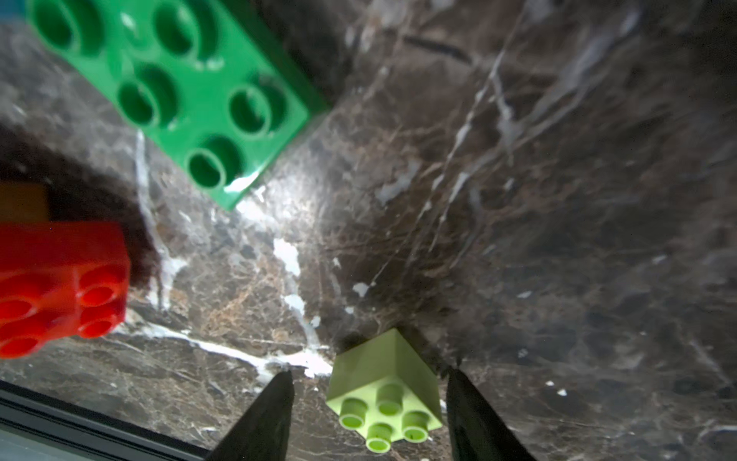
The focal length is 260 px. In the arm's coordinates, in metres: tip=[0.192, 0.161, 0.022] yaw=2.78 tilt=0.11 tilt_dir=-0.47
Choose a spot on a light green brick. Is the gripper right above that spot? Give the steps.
Light green brick: pixel (383, 383)
Spot straight below the gripper: (366, 384)
Gap right in the picture ≈ 0.006 m
Gap up in the picture ≈ 0.007 m
Picture right, in the arm's axes = (cos(yaw), sin(yaw)) = (cos(2.78), sin(2.78)) = (-0.935, 0.354)
Picture up, in the arm's axes = (-sin(yaw), cos(yaw)) = (-0.354, -0.935)
Move = gap right · picture right + gap up · picture up = 0.006 · (-0.935, 0.354) + 0.007 · (-0.354, -0.935) = (-0.008, -0.004) m
New position = tip + move = (0.192, 0.161) + (-0.008, -0.004) = (0.184, 0.157) m
Distance to move = √((-0.008)² + (-0.004)²) = 0.009 m
Lined up (within 0.02 m)? 0.009 < 0.02, so yes
